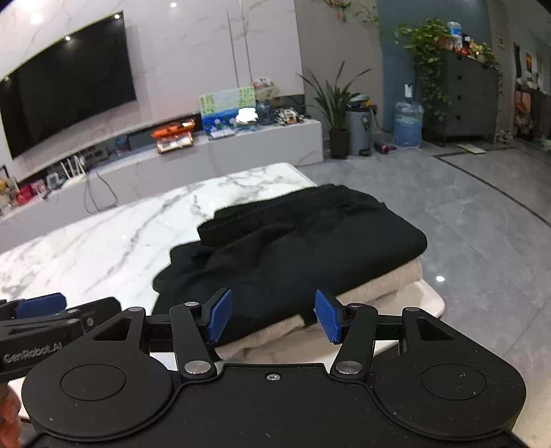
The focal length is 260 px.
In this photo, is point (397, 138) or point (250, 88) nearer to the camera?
point (250, 88)

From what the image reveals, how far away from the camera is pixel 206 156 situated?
146.0 cm

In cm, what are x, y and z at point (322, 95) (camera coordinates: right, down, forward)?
(31.6, -94.3, 155.3)

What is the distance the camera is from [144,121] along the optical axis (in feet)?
4.757

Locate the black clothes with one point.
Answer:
(293, 248)

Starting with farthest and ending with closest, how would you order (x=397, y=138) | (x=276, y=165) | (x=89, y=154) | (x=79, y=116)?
(x=397, y=138) → (x=89, y=154) → (x=79, y=116) → (x=276, y=165)

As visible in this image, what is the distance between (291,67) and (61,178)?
1.871m

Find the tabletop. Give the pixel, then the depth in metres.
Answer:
(103, 241), 0.436 metres

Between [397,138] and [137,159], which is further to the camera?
[397,138]

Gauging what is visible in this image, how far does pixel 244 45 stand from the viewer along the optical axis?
4.456 feet

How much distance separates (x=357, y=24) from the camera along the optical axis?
1.415m

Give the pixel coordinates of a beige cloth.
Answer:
(382, 279)

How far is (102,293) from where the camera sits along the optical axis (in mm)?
312

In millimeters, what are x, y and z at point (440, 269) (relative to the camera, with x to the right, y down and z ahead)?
(623, 137, 821)

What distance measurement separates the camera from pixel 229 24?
49.16 inches

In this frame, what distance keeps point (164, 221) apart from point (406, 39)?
7.654 ft

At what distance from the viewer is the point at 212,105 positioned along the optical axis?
150.3 cm

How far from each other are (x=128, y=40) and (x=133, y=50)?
9.3cm

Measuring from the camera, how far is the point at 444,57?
1422 mm

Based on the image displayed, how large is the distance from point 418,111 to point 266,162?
4.374ft
